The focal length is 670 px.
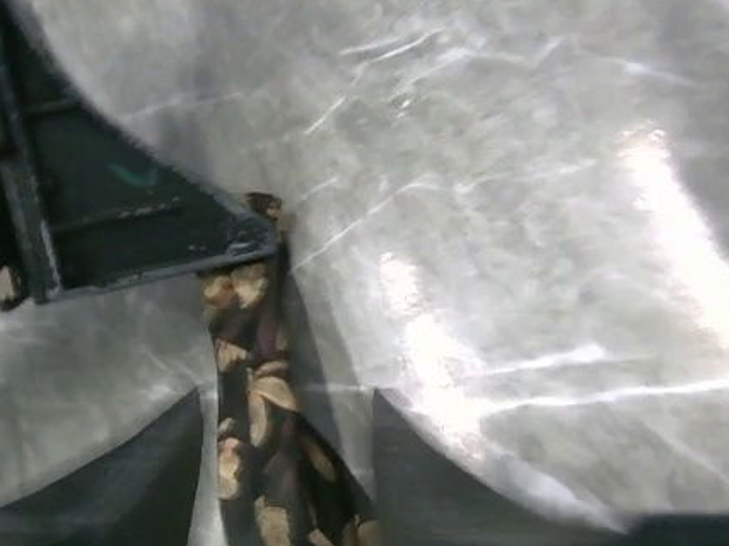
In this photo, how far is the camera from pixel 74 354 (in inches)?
12.20

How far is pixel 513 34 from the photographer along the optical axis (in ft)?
0.781

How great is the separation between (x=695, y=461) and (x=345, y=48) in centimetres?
19.0

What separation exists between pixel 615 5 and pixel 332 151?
106mm

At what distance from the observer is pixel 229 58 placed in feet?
0.979

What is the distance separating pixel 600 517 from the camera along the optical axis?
0.194 m

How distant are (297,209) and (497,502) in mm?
194

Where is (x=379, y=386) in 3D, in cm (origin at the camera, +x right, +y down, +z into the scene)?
(0.5, 4.0, 23.4)

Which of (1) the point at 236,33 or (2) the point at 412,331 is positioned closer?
(2) the point at 412,331

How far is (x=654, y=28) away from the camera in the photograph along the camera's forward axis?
8.52 inches

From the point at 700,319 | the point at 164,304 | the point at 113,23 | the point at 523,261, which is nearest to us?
the point at 700,319

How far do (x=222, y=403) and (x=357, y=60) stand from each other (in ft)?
0.463

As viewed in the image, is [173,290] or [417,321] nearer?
[417,321]

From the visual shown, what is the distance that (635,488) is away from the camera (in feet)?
0.629

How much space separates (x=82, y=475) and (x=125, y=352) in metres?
0.217

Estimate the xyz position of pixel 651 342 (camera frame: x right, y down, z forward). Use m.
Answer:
(0.082, 0.020, 0.198)

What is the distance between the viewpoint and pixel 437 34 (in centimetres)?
25.2

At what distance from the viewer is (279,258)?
0.262 meters

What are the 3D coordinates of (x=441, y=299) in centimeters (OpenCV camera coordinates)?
(2.6, 0.9, 23.0)

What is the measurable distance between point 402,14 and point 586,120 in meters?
0.085

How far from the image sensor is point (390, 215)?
24.6 centimetres

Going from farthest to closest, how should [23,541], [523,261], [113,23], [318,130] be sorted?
[113,23] → [318,130] → [523,261] → [23,541]

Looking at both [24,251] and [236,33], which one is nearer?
[24,251]
